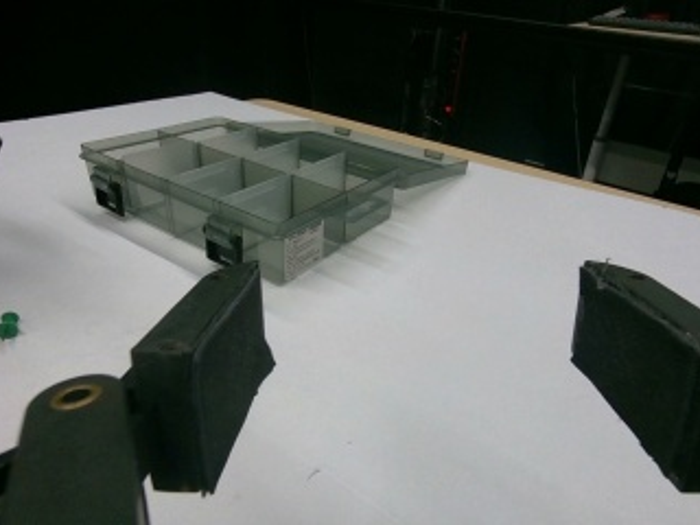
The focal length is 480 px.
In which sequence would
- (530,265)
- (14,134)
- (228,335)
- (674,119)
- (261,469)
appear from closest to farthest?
(228,335)
(261,469)
(530,265)
(14,134)
(674,119)

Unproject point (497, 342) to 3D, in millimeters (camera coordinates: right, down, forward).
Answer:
(77, 42, 243)

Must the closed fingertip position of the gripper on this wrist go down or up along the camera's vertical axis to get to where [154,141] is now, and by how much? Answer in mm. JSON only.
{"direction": "up", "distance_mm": 101}

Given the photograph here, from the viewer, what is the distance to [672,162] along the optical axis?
2.899ft

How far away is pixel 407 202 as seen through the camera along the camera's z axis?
390mm

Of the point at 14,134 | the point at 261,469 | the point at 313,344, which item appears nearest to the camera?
the point at 261,469

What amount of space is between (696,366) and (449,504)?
0.13 meters

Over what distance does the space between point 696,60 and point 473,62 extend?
2.921ft

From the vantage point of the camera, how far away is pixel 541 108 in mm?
1660

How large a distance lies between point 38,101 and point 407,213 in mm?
850

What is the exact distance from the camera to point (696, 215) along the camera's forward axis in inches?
15.72

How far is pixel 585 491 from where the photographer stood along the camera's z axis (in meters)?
0.17

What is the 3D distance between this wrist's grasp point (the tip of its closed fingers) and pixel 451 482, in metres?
0.10

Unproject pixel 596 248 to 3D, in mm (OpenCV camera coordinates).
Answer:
(180, -10, 336)

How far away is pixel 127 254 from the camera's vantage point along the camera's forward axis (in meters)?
0.30

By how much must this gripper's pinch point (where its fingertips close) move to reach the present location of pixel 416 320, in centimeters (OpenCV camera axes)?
(2.1, 2.3, 14.6)

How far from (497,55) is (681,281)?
159.2 centimetres

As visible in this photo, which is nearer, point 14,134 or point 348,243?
point 348,243

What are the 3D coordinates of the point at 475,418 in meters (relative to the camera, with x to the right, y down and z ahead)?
(0.054, 0.067, 0.200)

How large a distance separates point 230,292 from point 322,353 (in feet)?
0.51

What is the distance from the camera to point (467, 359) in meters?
0.23

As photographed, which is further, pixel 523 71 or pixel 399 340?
pixel 523 71

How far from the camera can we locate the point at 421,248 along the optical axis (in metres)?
0.33

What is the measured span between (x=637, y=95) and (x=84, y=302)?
1605mm

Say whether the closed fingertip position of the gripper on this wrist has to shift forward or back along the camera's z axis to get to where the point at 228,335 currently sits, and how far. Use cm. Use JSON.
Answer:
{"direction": "back", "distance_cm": 3.4}

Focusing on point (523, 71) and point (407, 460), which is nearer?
point (407, 460)

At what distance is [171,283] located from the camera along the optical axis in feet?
0.92
